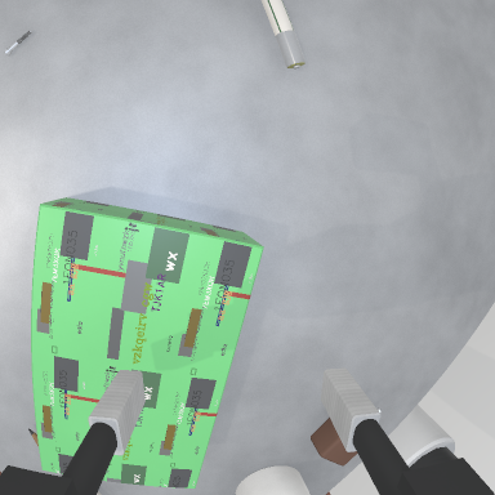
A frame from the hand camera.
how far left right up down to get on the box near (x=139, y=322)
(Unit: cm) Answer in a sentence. It needs 3.9cm left and 2.0cm up.
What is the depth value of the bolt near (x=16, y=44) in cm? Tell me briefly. Close to 11.2cm.
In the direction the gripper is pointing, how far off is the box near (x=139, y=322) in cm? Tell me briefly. Approx. 1.9cm.
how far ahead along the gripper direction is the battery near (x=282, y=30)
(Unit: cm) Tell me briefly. 4.3cm in the pointing direction.
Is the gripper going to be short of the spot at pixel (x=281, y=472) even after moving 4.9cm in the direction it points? Yes.
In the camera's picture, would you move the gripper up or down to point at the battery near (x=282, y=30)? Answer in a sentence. Head up to aim at the battery near (x=282, y=30).
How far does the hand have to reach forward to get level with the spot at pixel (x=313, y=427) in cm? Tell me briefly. The spot at pixel (x=313, y=427): 9.1cm.
